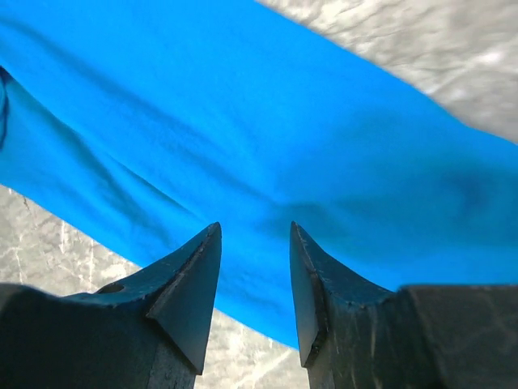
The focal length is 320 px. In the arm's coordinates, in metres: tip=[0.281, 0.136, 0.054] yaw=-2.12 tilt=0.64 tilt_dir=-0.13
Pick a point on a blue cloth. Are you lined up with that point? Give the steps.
Blue cloth: at (160, 119)
Where the gripper would land if lowered vertically: (278, 204)
Error right in the picture: about -0.075 m
Error up in the picture: about 0.047 m
Picture right, in the arm's axes = (cos(yaw), sin(yaw)) = (cos(-2.12), sin(-2.12)) = (-0.522, -0.853)
Picture up, in the arm's axes = (-sin(yaw), cos(yaw)) = (0.853, -0.522)
Move = error right * picture right + error up * picture up = -0.075 * (-0.522, -0.853) + 0.047 * (0.853, -0.522) = (0.079, 0.039) m
Goal = tip + move = (0.281, 0.136) + (0.079, 0.039) = (0.360, 0.175) m
Distance to move = sqrt(0.079^2 + 0.039^2) = 0.088 m
Lined up (within 0.02 m)? 0.088 >= 0.02, so no
